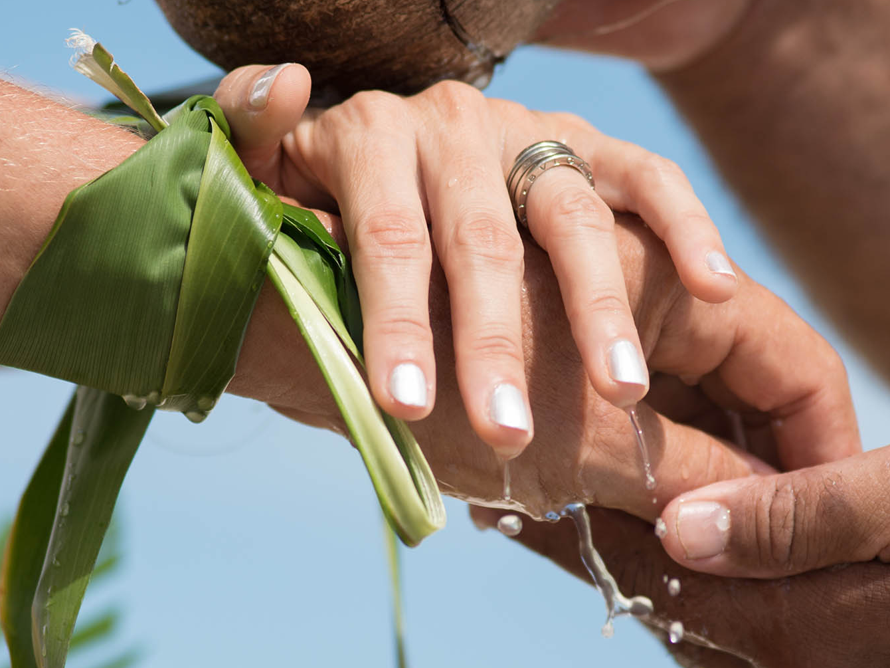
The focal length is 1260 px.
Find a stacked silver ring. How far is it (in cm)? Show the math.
Pixel: (538, 167)
Opposite edges: (508, 192), (570, 148)
Size in pixels = √((570 - 508)² + (192 - 148)²) = 76 px
Actual size ≈ 2.0 cm
Depth = focal length · actual size / size in pixels = 1260 · 2.0 / 76 = 33.2 cm
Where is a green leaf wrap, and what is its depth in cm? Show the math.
Pixel: (148, 272)
Opposite edges: (71, 381), (233, 149)
Size in pixels = √((233 - 71)² + (381 - 149)²) = 283 px
Actual size ≈ 6.6 cm
Depth = focal length · actual size / size in pixels = 1260 · 6.6 / 283 = 29.4 cm
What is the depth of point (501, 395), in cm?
28.3
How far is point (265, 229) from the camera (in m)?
0.299
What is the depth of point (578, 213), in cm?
32.0
